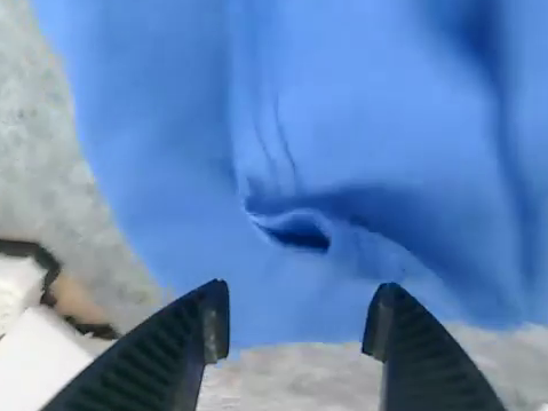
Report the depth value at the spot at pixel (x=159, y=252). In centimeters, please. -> 19.8 centimeters.
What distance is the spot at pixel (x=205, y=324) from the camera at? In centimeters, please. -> 12.2 centimeters.
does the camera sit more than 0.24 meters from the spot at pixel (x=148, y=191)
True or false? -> False.
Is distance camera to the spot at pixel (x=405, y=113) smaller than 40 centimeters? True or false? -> True.
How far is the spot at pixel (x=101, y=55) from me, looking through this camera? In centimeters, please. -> 15.2 centimeters.
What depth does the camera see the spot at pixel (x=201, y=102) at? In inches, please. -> 6.2 inches.
